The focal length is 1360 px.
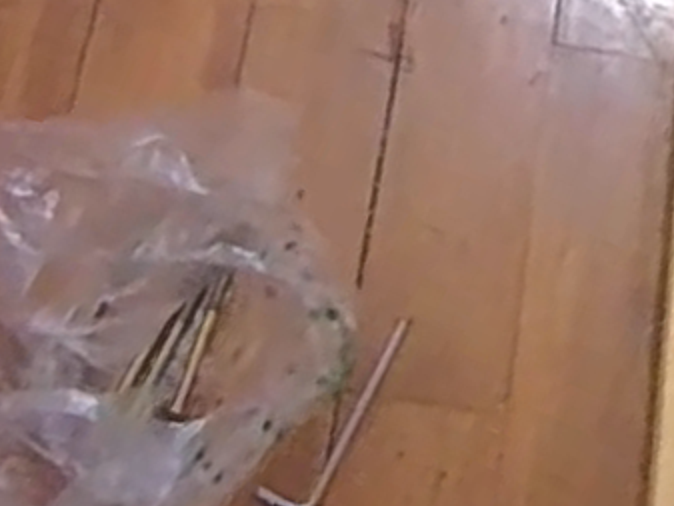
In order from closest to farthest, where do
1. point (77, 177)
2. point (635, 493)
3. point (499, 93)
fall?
point (77, 177) → point (635, 493) → point (499, 93)

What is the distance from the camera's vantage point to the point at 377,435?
2.364ft

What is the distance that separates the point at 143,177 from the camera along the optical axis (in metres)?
0.62

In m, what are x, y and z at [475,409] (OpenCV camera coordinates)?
(0.073, 0.082, 0.724)

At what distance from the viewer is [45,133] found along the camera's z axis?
623 mm

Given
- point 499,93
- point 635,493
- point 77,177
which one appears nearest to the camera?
point 77,177

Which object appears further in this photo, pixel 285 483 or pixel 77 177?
pixel 285 483

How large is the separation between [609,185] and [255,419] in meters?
0.24

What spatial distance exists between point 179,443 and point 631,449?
231 millimetres

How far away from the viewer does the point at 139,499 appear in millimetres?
674

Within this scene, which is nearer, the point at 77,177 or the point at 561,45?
the point at 77,177

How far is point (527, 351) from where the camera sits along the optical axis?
28.75 inches

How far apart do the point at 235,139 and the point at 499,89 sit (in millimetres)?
155

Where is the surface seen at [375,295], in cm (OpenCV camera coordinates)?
(2.1, 2.2, 73.7)

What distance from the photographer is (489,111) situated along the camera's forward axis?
30.42 inches

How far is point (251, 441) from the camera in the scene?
0.67 m

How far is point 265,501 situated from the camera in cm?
71.1

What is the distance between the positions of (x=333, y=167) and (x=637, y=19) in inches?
7.98

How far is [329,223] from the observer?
74.0 centimetres

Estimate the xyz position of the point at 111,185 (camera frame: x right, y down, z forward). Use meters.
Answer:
(-0.103, -0.031, 0.626)

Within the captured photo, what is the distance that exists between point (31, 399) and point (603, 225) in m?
0.32

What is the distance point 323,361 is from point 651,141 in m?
0.24

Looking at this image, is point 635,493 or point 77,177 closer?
point 77,177
